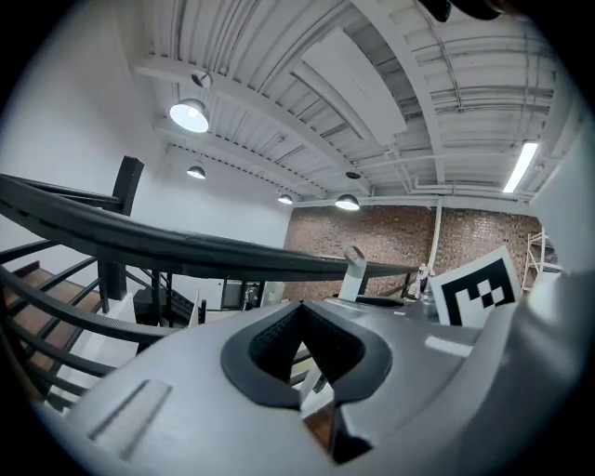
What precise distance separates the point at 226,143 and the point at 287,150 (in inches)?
62.33

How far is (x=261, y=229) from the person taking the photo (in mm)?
5636

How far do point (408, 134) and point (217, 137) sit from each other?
4.026 m

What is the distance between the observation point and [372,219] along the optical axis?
11.722ft

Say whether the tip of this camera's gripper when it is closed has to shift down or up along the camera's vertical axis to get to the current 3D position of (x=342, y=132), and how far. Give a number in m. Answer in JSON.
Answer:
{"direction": "up", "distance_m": 1.875}

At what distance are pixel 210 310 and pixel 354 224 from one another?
6177 millimetres

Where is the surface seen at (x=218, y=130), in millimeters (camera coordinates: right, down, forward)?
(-1876, -2439, 2544)

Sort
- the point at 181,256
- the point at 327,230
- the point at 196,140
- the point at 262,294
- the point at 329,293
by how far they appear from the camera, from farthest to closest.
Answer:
the point at 262,294 > the point at 327,230 > the point at 329,293 > the point at 196,140 > the point at 181,256

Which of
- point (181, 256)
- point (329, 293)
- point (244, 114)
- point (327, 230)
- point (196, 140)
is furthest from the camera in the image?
point (327, 230)

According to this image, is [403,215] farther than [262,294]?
No

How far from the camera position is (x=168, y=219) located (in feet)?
11.592

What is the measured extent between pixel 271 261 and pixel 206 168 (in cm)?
536.9

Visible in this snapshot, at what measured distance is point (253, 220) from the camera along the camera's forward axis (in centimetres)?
536.3

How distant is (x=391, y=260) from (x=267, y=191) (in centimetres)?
499.6

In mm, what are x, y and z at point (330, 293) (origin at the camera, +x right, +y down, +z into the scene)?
(969, 1777, 4038)

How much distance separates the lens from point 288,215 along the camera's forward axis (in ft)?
20.923

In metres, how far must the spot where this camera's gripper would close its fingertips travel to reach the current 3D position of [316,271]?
0.289

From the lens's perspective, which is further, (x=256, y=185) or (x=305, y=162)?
(x=256, y=185)

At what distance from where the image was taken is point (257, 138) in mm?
2754

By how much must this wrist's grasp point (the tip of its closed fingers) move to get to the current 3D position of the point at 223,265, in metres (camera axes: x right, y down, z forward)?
(-0.152, 0.005, 0.137)

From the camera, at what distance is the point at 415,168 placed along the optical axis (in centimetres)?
228.9

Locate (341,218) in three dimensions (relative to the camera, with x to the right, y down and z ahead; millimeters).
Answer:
(1381, -556, 4381)

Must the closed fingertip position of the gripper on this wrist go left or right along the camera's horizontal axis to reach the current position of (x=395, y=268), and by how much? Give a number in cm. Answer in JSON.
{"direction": "right", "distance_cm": 69.4}

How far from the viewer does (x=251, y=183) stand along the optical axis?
5.100 meters

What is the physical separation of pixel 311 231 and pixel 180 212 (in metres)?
4.652

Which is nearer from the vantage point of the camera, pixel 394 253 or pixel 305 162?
pixel 394 253

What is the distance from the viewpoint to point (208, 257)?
0.735 feet
